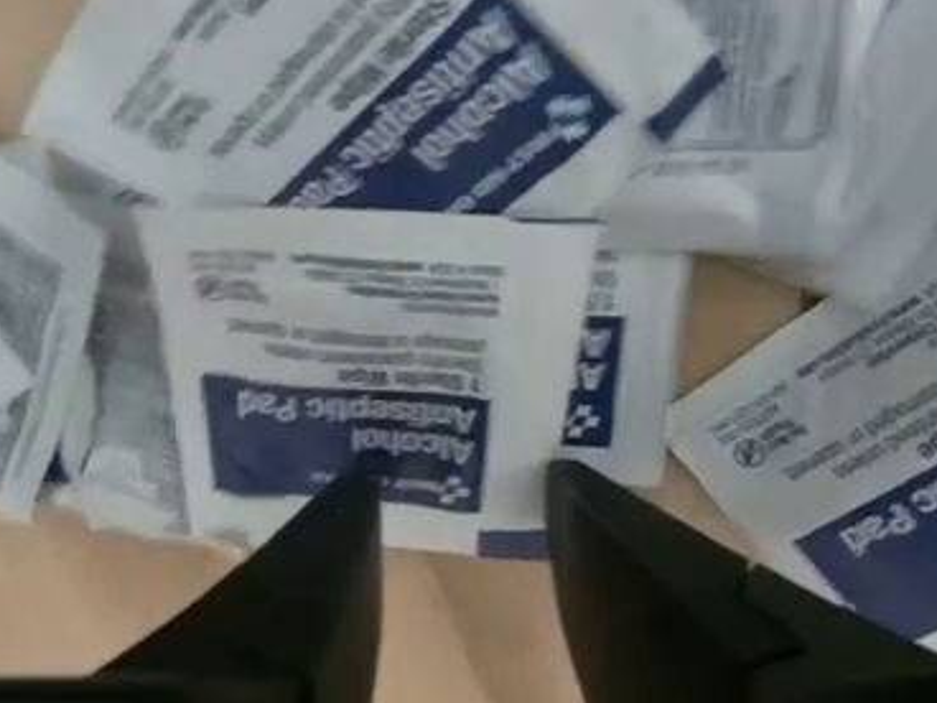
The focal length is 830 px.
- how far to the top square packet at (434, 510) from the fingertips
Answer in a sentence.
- The gap between the jaw tips and the top square packet at (434, 510) is about 0.6 centimeters.
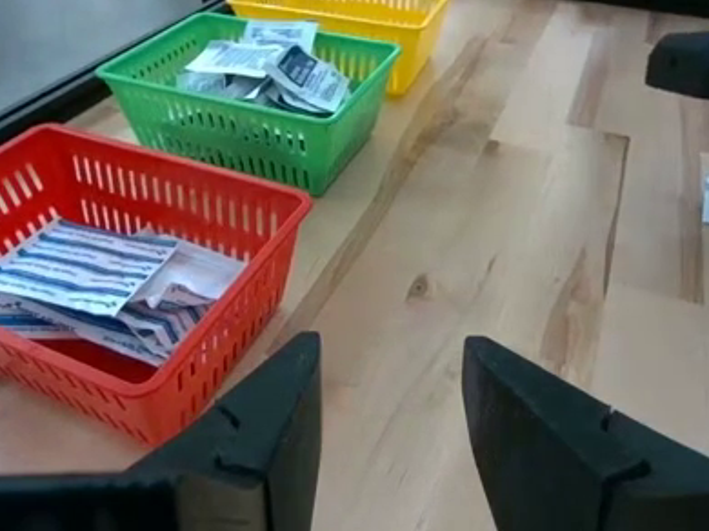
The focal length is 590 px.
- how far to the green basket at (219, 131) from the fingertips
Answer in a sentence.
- The gap between the jaw tips and the green basket at (219, 131) is about 24.9 centimeters.
